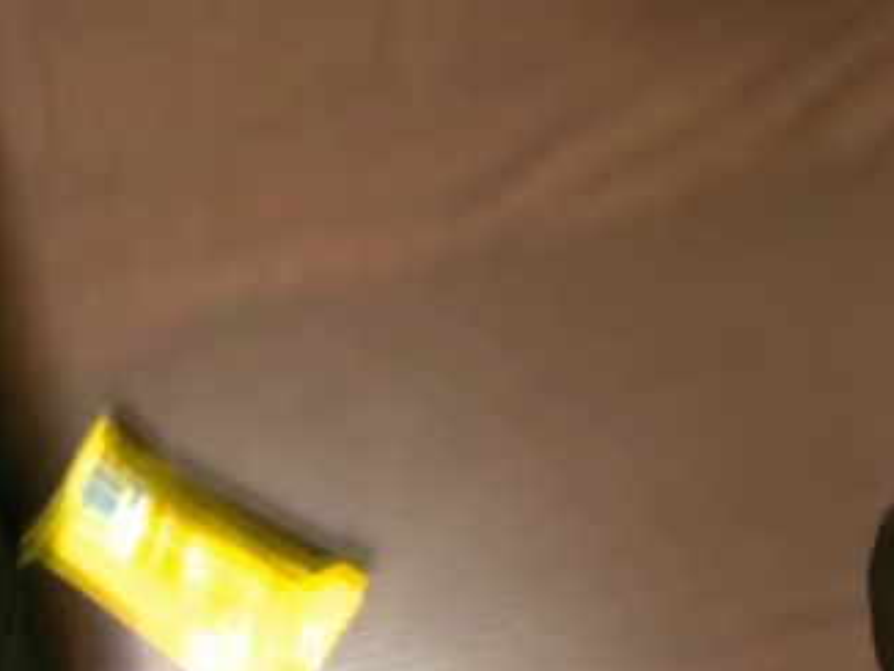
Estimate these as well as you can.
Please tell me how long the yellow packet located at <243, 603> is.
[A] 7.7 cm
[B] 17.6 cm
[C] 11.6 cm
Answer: C
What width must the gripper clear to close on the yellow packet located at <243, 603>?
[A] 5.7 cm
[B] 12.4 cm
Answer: A
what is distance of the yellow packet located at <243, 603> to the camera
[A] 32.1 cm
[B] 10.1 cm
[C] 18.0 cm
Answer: A
